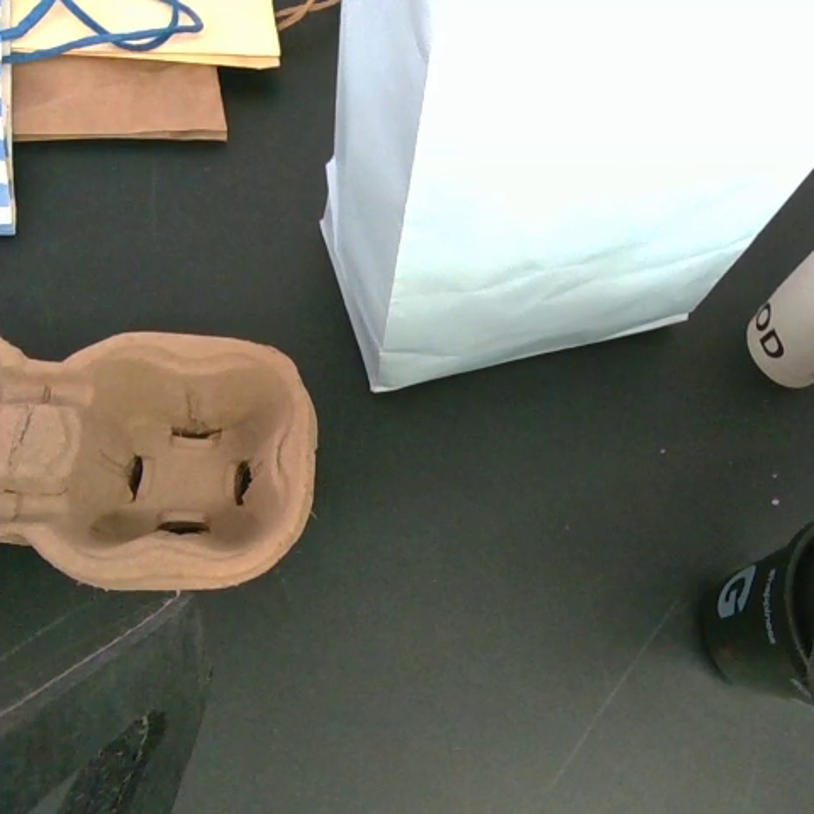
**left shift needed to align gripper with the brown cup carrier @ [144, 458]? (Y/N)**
Y

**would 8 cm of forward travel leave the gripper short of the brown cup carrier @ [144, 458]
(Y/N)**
Y

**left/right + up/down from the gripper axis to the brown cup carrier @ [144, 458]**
16.8 cm to the left, 7.8 cm down

